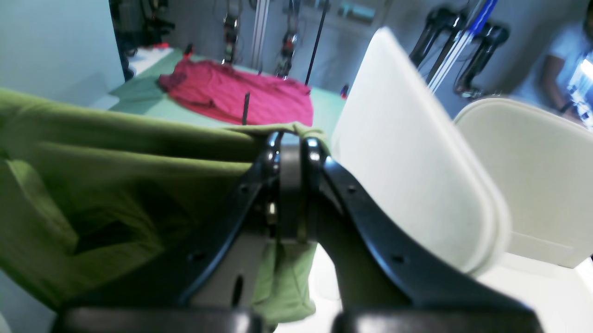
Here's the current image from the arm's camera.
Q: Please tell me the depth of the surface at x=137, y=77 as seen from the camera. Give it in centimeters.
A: approximately 109.7 centimeters
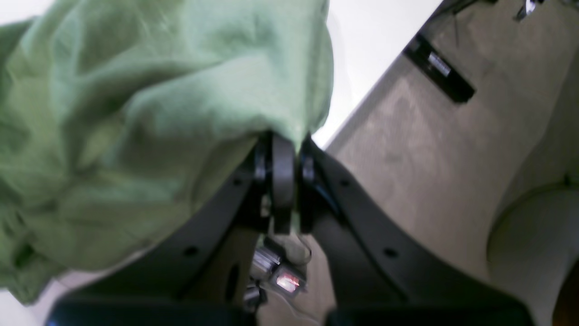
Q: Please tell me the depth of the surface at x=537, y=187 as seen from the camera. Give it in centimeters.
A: approximately 101.1 centimeters
